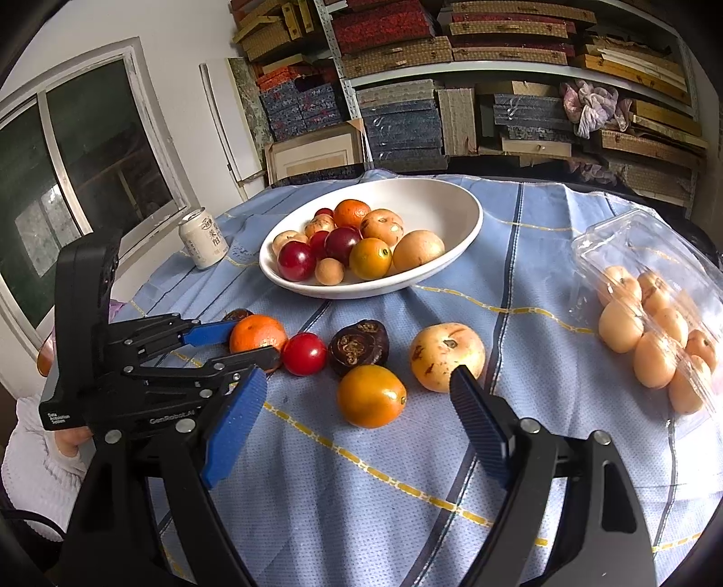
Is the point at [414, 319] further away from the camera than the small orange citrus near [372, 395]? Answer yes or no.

Yes

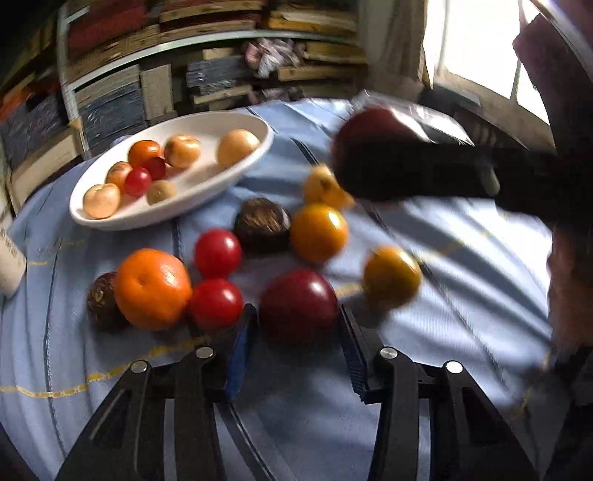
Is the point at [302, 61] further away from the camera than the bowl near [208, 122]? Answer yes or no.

Yes

